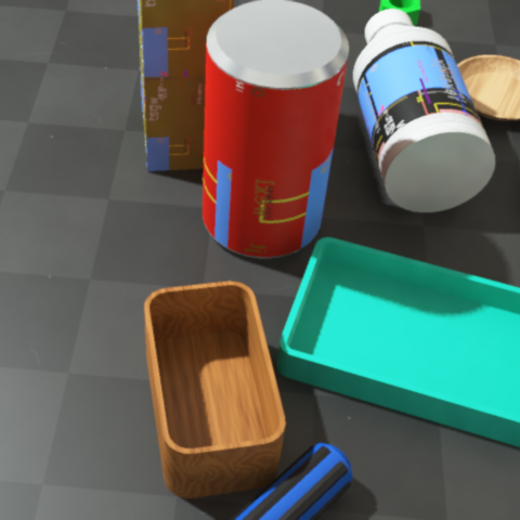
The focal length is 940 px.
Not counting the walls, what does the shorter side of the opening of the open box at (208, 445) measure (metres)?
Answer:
0.047
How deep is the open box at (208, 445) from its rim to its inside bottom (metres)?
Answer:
0.037
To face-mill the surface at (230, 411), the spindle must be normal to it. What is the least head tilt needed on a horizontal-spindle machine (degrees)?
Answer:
90
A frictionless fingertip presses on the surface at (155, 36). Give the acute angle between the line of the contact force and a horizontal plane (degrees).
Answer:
0
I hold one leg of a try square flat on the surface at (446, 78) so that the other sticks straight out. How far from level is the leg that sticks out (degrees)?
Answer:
71
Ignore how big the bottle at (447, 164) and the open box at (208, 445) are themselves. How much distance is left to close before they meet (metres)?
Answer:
0.115
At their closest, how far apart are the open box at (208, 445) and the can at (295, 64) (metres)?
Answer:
0.047
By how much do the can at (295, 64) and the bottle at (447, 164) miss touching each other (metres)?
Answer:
0.032
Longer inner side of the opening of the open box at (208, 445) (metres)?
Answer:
0.083
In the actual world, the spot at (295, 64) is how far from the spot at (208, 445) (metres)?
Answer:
0.176
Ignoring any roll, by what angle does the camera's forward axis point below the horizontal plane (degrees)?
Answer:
49
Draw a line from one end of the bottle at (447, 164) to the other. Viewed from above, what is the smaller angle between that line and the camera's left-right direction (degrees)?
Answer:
83
